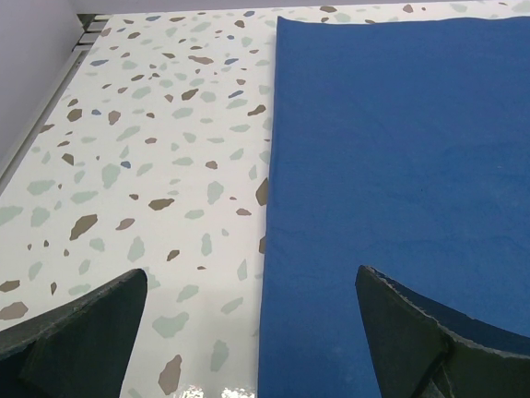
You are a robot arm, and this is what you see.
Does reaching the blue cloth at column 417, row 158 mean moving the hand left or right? right
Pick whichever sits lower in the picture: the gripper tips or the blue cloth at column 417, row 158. the gripper tips
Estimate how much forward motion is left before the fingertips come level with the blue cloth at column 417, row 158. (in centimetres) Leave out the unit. 13.7
